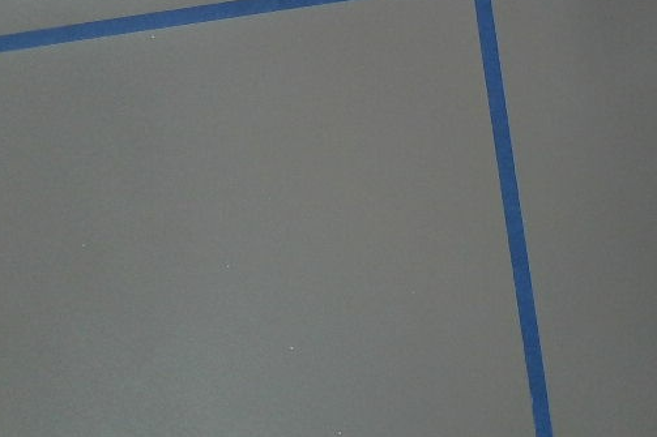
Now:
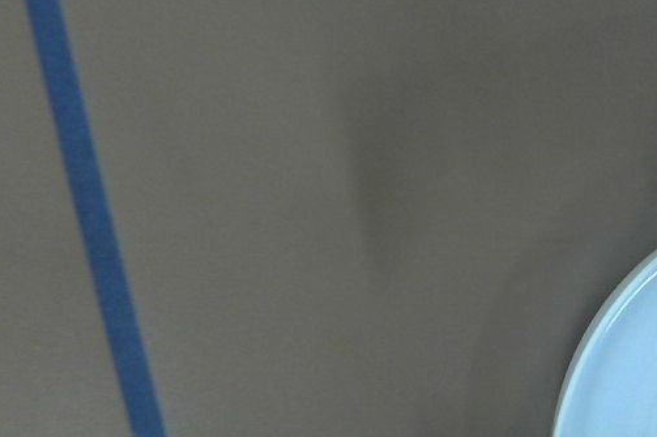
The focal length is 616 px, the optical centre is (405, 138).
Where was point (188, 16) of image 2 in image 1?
[560, 45]
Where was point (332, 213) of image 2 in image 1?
[626, 160]
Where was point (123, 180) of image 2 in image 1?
[517, 129]
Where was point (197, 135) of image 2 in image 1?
[558, 109]
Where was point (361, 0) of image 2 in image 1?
[655, 44]
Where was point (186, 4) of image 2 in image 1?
[560, 38]
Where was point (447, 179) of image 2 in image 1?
out of view
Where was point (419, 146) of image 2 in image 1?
out of view
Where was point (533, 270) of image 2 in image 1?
out of view
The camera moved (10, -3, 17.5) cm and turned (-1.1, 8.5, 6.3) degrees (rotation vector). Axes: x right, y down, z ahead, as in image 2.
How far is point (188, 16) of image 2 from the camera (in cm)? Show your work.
In image 1: (560, 45)
Lens distortion: small
Corrected for the turn = (560, 45) rotated by (1.1, -8.5, -6.3) degrees = (455, 24)
Disparity in x = 455 - 188 = 267 px
Pixels from centre = 455 - 405 = 50 px
Depth = (focal length * move right - pixels from centre * move ahead) / disparity = (616 * 10 - 50 * 17.5) / 267 = (6160 - 875) / 267 = 5285 / 267 = 19.8 cm
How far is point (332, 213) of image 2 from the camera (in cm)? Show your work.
In image 1: (626, 160)
Lens distortion: small
Corrected for the turn = (626, 160) rotated by (1.1, -8.5, -6.3) degrees = (528, 129)
Disparity in x = 528 - 332 = 196 px
Pixels from centre = 528 - 405 = 123 px
Depth = (focal length * move right - pixels from centre * move ahead) / disparity = (616 * 10 - 123 * 17.5) / 196 = (6160 - 2152.5) / 196 = 4007.5 / 196 = 20.4 cm
